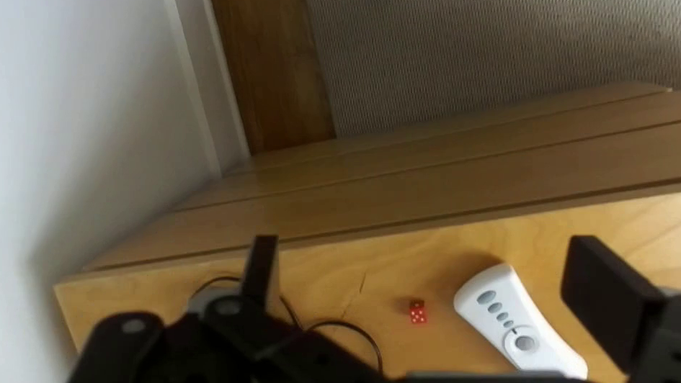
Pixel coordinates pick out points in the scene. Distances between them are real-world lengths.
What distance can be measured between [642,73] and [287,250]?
0.953m

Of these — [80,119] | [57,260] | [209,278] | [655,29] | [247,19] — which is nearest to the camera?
[209,278]

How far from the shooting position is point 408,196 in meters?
0.611

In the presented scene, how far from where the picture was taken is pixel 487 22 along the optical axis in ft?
3.757

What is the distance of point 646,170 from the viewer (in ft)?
1.670

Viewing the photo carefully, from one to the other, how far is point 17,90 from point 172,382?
2.133ft

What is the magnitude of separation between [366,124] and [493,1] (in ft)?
1.216

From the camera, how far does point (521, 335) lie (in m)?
0.455

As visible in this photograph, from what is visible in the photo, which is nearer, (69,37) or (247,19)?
(69,37)

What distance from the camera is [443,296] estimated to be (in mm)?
495

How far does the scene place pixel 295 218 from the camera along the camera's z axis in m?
0.620

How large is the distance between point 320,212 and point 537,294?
0.838 feet

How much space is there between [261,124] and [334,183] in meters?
0.569

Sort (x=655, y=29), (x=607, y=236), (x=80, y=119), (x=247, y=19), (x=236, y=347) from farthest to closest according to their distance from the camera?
(x=247, y=19), (x=655, y=29), (x=80, y=119), (x=607, y=236), (x=236, y=347)

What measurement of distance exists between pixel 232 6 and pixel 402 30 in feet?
1.324

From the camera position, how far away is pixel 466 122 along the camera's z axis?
1.042 metres

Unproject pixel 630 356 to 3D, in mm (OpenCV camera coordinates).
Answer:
(70, 40, 130)

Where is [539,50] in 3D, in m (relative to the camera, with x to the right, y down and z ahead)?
(0.418, -0.297, 1.140)

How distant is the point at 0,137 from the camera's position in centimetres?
59.0

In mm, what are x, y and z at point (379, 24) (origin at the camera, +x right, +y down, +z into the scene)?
(85, -371, 1186)

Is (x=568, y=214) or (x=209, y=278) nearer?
(x=568, y=214)

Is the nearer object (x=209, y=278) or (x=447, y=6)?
(x=209, y=278)

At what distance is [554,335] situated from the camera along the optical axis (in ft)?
1.513
